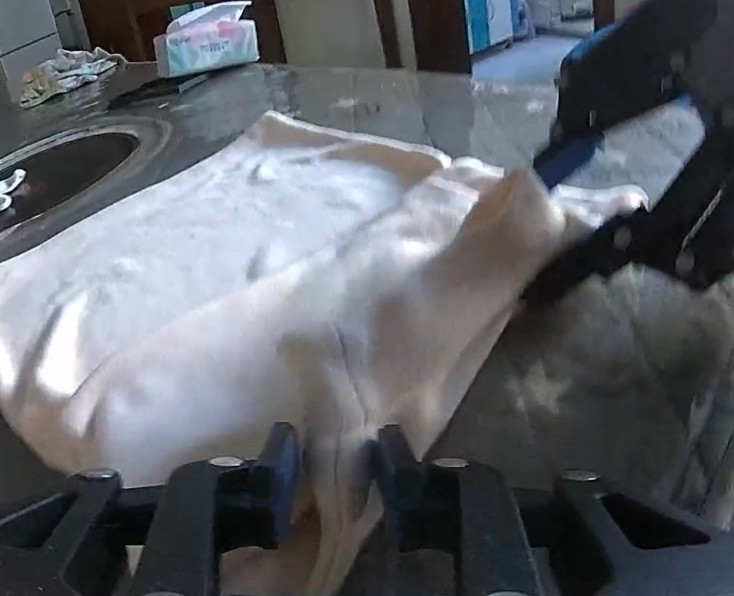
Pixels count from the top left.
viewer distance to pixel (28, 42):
326.9 centimetres.
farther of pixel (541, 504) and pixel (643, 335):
Pixel (643, 335).
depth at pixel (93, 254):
33.1 centimetres.
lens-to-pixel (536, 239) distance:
21.0 centimetres.
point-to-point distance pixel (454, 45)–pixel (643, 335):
244.4 centimetres.
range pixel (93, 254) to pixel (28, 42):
400.9 centimetres.
